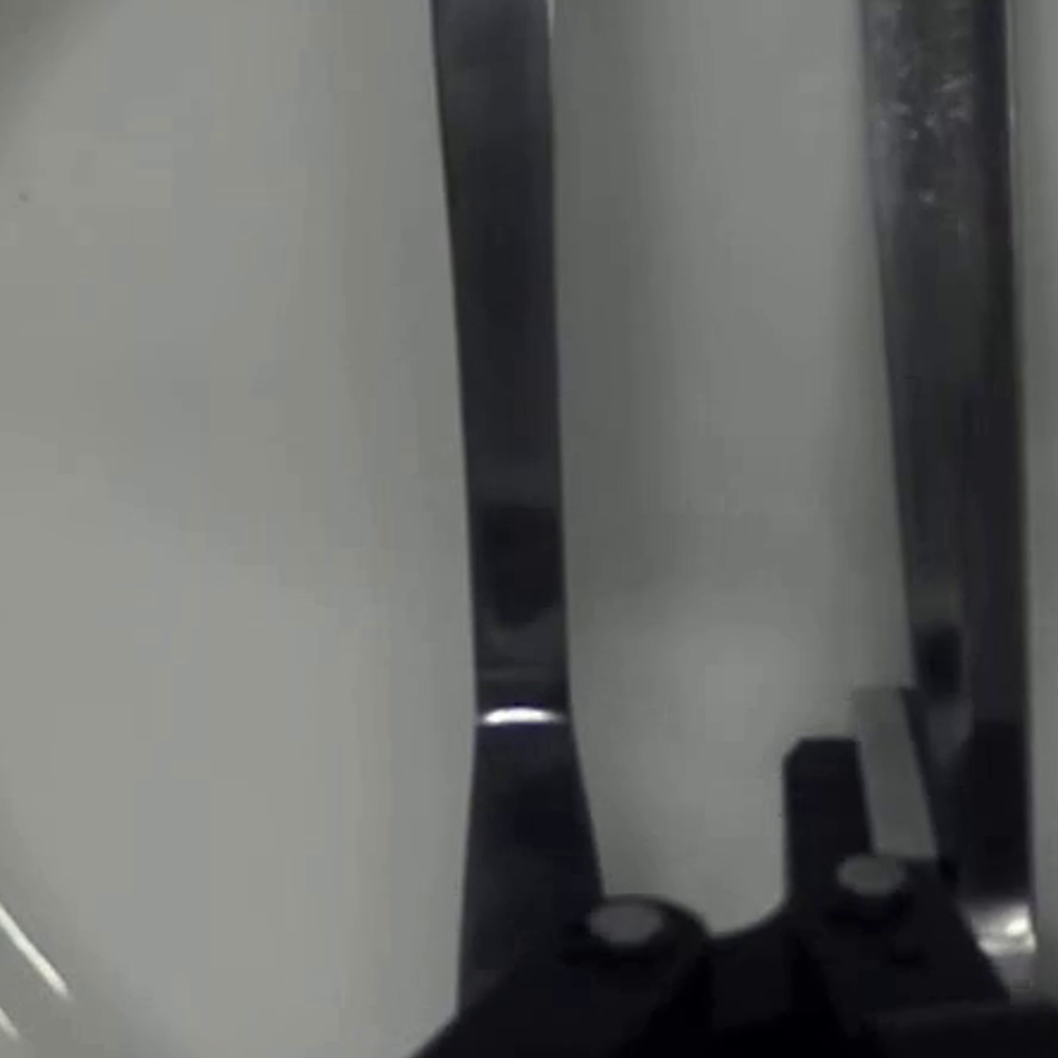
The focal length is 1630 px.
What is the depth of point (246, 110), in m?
0.17
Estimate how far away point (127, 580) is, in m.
0.17
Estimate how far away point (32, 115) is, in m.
0.17
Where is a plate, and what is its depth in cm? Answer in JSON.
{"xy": [160, 511], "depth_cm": 17.2}
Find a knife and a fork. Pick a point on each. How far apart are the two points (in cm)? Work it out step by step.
Knife: pixel (503, 227), depth: about 16.0 cm
Fork: pixel (949, 227), depth: about 15.9 cm
Offset across the image: about 4.4 cm
Depth offset = 16.0 - 15.9 = 0.1 cm
Total distance = sqrt(offset across the image^2 + depth offset^2) = sqrt(4.4^2 + 0.1^2) = 4.4 cm
